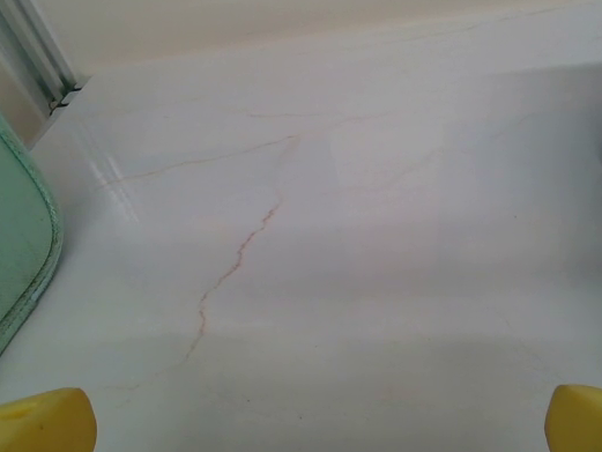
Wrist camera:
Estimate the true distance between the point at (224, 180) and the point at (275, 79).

about 12.5 cm

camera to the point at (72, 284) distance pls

about 23.8 cm

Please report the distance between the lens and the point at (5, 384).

about 20.0 cm

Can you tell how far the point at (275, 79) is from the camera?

about 36.2 cm

